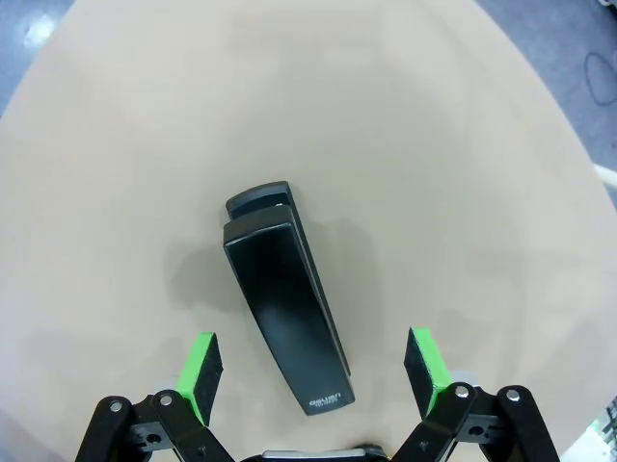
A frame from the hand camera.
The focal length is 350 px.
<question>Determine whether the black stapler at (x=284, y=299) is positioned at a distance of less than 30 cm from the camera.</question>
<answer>Yes</answer>
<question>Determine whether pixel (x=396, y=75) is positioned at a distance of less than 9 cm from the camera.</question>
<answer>No</answer>
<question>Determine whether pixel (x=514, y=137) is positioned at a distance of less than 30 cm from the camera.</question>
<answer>Yes</answer>
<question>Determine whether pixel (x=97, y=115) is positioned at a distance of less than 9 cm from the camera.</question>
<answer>No</answer>
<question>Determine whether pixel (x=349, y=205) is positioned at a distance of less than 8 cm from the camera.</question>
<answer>No</answer>
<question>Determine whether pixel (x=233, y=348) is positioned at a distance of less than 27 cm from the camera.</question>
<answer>Yes</answer>
